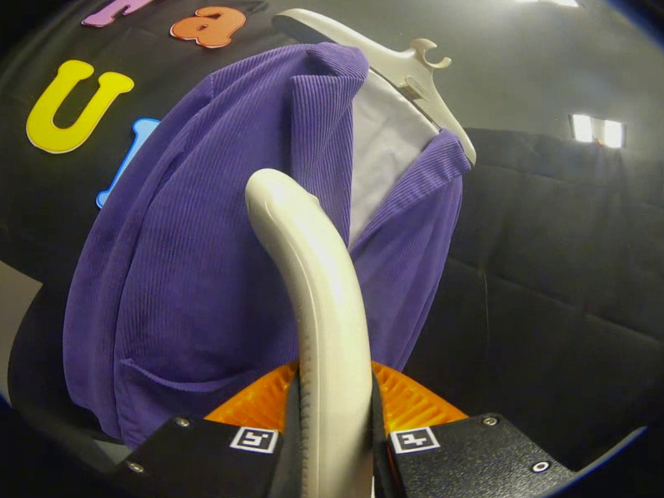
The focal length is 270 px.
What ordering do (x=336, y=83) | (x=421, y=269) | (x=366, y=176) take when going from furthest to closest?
(x=421, y=269)
(x=366, y=176)
(x=336, y=83)

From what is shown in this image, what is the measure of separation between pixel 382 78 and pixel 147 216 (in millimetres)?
263

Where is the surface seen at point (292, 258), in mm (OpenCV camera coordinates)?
(-17, 5, 120)

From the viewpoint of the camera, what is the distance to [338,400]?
8.9cm

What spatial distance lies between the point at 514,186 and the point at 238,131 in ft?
2.465

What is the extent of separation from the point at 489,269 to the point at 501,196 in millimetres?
243

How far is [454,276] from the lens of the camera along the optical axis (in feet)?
2.228

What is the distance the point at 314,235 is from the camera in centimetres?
12.4

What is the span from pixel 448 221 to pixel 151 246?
30.5 cm

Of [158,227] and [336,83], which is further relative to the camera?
[336,83]

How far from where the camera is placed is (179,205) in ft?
0.517

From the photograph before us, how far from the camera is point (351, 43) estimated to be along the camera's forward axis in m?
0.213

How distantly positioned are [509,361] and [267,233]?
65.5cm

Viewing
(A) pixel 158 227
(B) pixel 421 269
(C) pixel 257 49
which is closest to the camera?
(A) pixel 158 227

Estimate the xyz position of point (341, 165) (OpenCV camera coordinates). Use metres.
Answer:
(0.008, -0.077, 0.210)

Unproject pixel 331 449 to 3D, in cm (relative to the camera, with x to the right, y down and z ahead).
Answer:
(-0.1, 8.5, 7.4)

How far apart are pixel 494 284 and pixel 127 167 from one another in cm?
73.5

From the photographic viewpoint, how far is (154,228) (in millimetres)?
153

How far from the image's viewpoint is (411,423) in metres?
0.072

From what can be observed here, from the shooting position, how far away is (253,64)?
167mm

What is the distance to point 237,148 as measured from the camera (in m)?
0.168

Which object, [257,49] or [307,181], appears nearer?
[307,181]

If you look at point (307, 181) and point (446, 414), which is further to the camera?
point (307, 181)
